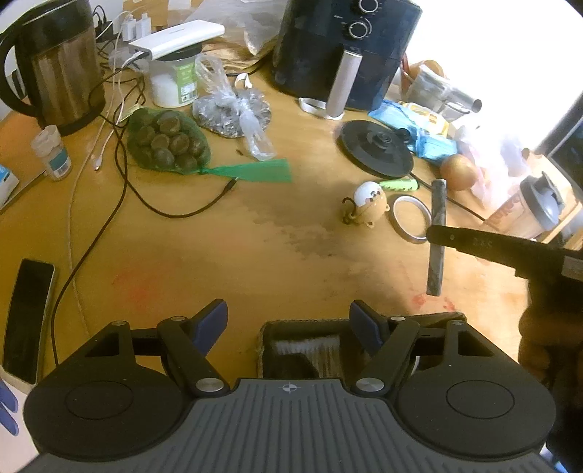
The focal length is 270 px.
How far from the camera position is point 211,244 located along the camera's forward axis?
0.882 feet

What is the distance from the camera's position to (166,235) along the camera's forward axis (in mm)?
263

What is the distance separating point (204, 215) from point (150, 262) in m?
0.08

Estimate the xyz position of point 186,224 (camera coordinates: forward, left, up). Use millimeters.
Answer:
(273, 109, 23)

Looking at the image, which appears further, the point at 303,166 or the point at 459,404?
the point at 303,166

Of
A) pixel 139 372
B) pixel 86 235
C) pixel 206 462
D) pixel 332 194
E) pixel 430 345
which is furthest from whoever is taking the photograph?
pixel 332 194

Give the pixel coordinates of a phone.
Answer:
(29, 317)

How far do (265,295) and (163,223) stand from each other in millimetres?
133

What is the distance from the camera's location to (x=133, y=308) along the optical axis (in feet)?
0.73

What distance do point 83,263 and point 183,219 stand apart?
0.410 ft

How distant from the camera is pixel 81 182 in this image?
0.879 ft

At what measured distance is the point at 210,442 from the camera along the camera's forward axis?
0.04 metres

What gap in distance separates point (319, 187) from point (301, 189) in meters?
0.02

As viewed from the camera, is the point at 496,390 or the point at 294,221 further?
the point at 294,221

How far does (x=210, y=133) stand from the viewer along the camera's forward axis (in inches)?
13.19

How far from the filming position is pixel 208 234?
0.896ft

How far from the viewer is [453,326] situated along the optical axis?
0.09 m

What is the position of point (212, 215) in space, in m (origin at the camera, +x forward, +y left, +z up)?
(0.284, 0.083, 0.033)

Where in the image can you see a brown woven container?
(265,338)
